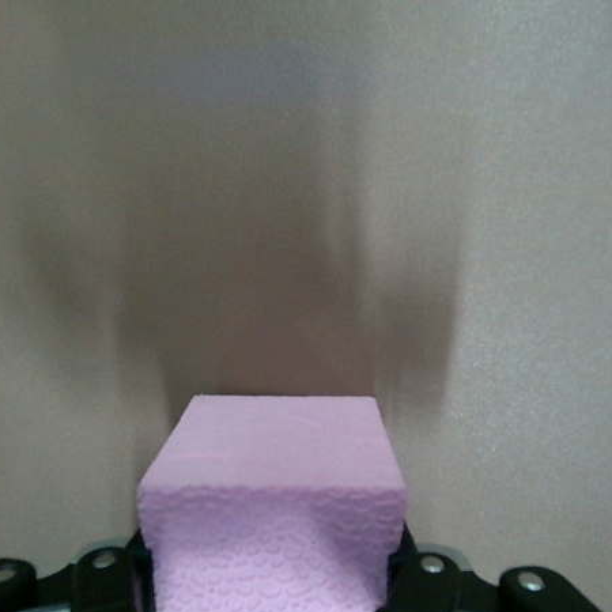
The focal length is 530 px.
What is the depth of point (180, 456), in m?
0.127
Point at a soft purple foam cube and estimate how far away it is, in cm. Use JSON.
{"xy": [272, 497], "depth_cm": 11.7}
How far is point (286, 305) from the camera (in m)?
0.163
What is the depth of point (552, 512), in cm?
16.9
